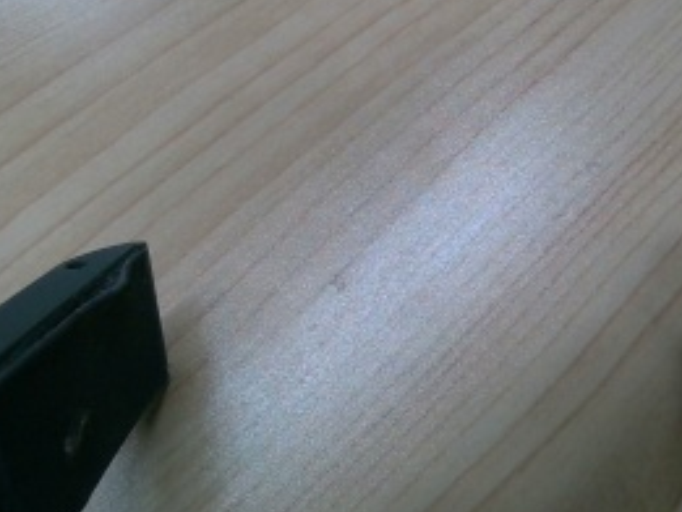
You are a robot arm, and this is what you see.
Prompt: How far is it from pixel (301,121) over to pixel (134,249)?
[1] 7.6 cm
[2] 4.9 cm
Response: 2

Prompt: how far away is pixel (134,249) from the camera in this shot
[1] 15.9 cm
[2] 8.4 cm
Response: 2

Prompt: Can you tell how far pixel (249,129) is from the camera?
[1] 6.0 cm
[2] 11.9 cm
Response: 2

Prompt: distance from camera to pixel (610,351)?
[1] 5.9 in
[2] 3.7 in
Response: 2

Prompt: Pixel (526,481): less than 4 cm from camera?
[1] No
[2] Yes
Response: 1

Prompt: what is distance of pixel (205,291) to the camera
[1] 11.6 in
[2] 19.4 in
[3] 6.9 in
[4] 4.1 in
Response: 4

